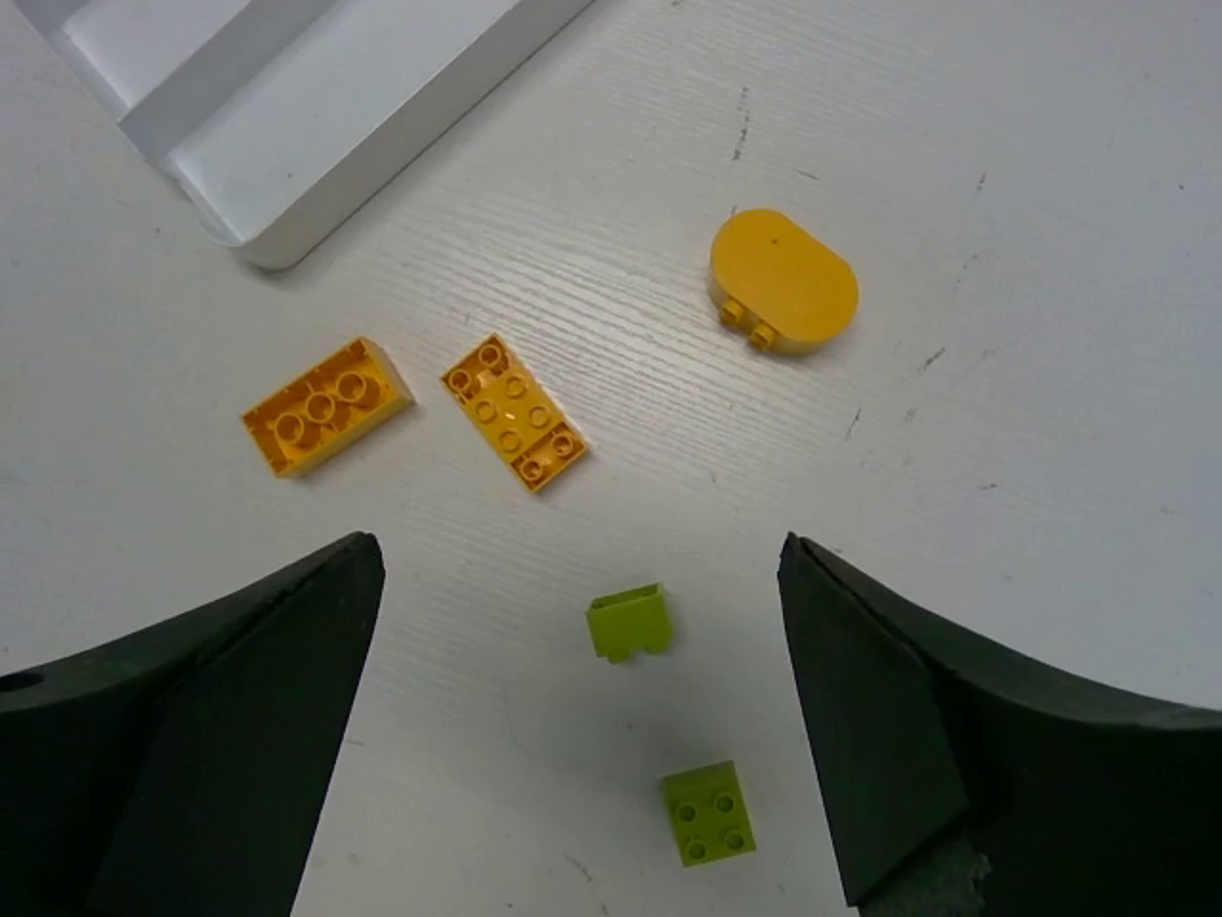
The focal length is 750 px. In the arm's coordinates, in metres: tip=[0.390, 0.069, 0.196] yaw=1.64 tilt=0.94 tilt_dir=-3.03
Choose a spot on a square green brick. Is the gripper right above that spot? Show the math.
Square green brick: pixel (705, 812)
Going straight down, the gripper lands at: (620, 529)
Error right in the image ≈ 0.036 m
Error up in the image ≈ -0.117 m
Image right, in the arm's axes = (cos(yaw), sin(yaw)) = (cos(1.64), sin(1.64)) = (-0.069, 0.998)
Image up, in the arm's axes = (-sin(yaw), cos(yaw)) = (-0.998, -0.069)
Move = error right * image right + error up * image up = 0.036 * (-0.069, 0.998) + (-0.117) * (-0.998, -0.069) = (0.114, 0.044) m
New position = tip + move = (0.390, 0.069) + (0.114, 0.044) = (0.504, 0.113) m
Distance to move = sqrt(0.114^2 + 0.044^2) = 0.122 m
Lined up (within 0.02 m)? 0.122 >= 0.02, so no
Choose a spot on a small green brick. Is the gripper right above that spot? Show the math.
Small green brick: pixel (629, 623)
Going straight down, the gripper lands at: (620, 529)
Error right in the image ≈ 0.004 m
Error up in the image ≈ -0.036 m
Image right, in the arm's axes = (cos(yaw), sin(yaw)) = (cos(1.64), sin(1.64)) = (-0.069, 0.998)
Image up, in the arm's axes = (-sin(yaw), cos(yaw)) = (-0.998, -0.069)
Move = error right * image right + error up * image up = 0.004 * (-0.069, 0.998) + (-0.036) * (-0.998, -0.069) = (0.036, 0.006) m
New position = tip + move = (0.390, 0.069) + (0.036, 0.006) = (0.426, 0.075) m
Distance to move = sqrt(0.036^2 + 0.006^2) = 0.036 m
Lined up (within 0.02 m)? 0.036 >= 0.02, so no
